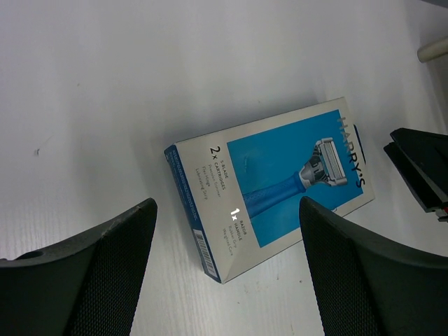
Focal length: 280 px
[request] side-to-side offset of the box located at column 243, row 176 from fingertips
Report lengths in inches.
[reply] 0.6 right
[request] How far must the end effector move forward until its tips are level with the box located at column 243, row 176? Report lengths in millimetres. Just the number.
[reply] 56
